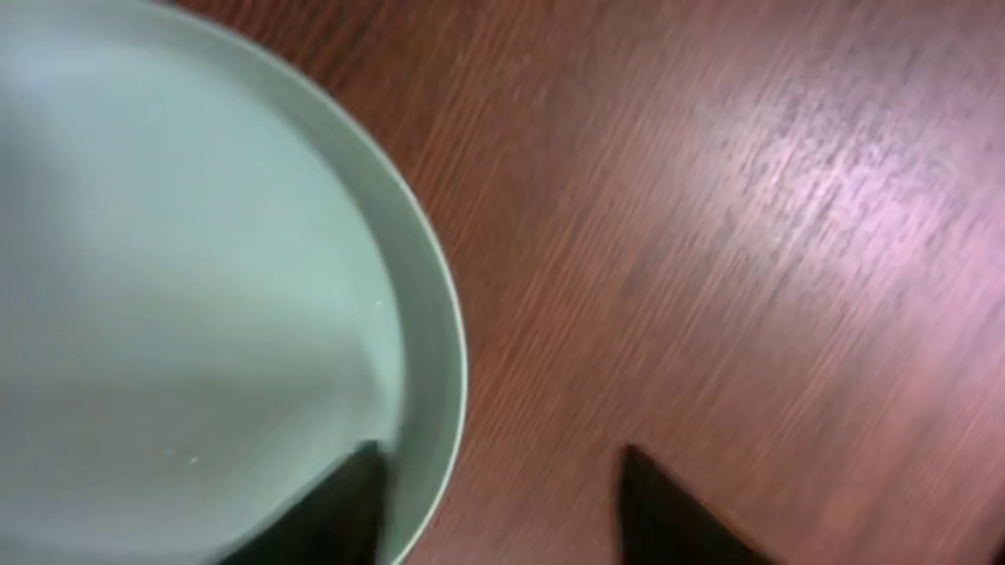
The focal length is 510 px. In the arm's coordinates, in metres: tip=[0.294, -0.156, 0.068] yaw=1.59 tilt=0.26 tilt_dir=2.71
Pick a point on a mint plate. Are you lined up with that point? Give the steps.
Mint plate: at (173, 298)
Spot straight below the gripper: (472, 342)
Offset right in the image ≈ -0.092 m
Offset up in the image ≈ 0.017 m
Image right, in the arm's axes = (cos(yaw), sin(yaw)) = (cos(1.59), sin(1.59)) = (-0.019, 1.000)
Image up, in the arm's axes = (-sin(yaw), cos(yaw)) = (-1.000, -0.019)
Move = offset right * image right + offset up * image up = -0.092 * (-0.019, 1.000) + 0.017 * (-1.000, -0.019) = (-0.015, -0.092) m
New position = tip + move = (0.294, -0.156) + (-0.015, -0.092) = (0.279, -0.248) m
Distance to move = sqrt((-0.015)^2 + (-0.092)^2) = 0.093 m
Lined up (within 0.02 m)? 0.093 >= 0.02, so no
